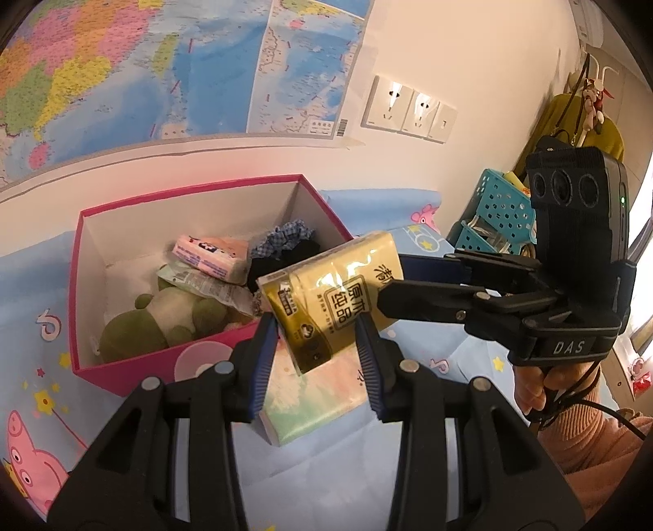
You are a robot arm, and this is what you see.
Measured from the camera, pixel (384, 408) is 0.065 meters away.
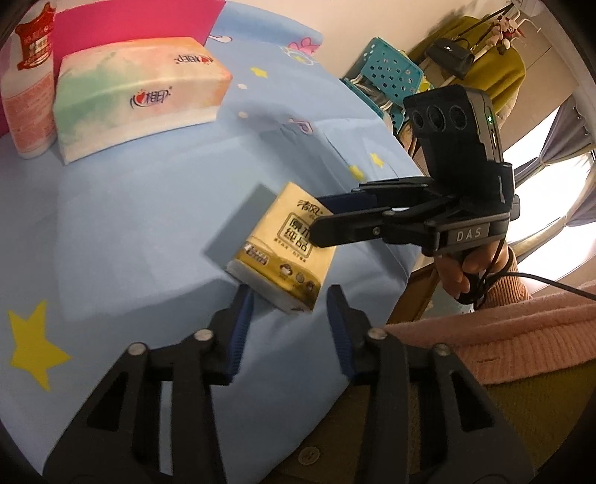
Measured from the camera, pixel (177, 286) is 0.111 meters away.
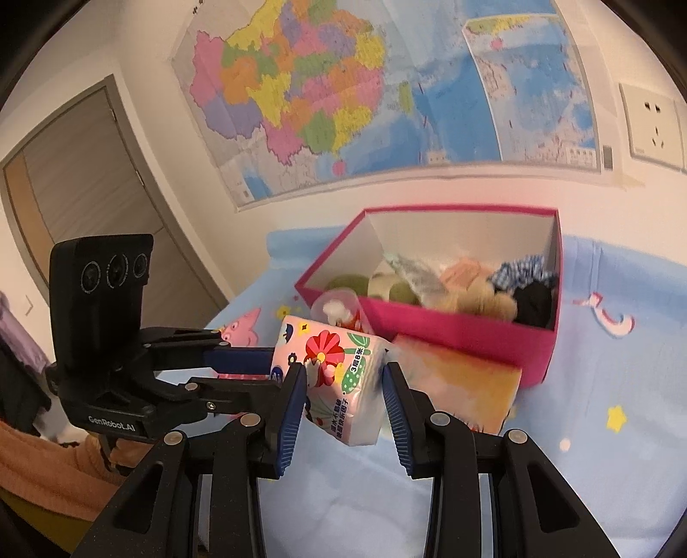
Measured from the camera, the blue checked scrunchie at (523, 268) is 0.227 meters away.
